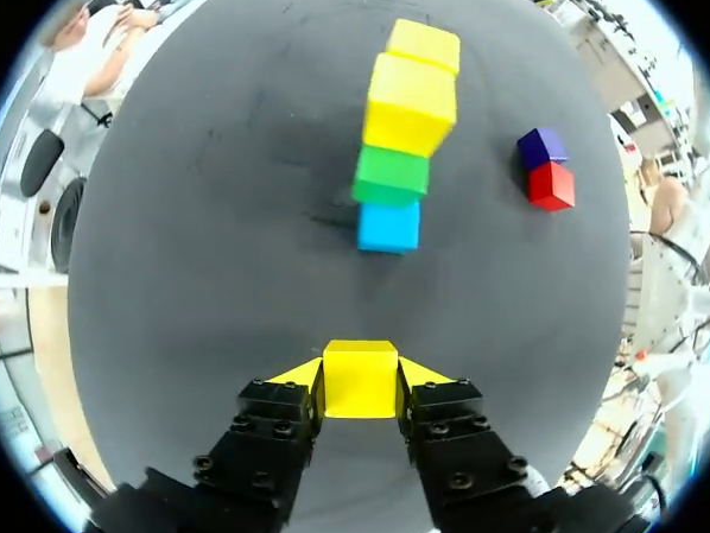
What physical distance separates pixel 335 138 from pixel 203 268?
131 millimetres

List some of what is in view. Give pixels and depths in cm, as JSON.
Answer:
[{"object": "yellow cube", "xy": [360, 379], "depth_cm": 9.4}]

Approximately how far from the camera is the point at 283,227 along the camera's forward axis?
157mm

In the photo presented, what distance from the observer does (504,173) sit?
0.550 feet

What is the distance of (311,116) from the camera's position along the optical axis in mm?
160

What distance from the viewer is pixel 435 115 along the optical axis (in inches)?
2.88

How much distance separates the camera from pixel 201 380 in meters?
0.149

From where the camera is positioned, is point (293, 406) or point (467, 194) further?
point (467, 194)

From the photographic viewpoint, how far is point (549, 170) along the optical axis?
141mm

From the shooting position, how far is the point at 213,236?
15.4 centimetres

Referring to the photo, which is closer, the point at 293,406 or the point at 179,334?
the point at 293,406

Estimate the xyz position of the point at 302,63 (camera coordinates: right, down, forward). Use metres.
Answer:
(-0.047, -0.177, 0.162)

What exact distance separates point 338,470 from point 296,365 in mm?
102

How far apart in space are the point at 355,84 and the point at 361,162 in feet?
0.393

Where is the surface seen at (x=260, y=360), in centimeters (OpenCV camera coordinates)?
(-6.4, 6.3, 15.3)

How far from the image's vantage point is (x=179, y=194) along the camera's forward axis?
0.153 m

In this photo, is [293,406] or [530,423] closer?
[293,406]

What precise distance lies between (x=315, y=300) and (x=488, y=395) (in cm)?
15.6
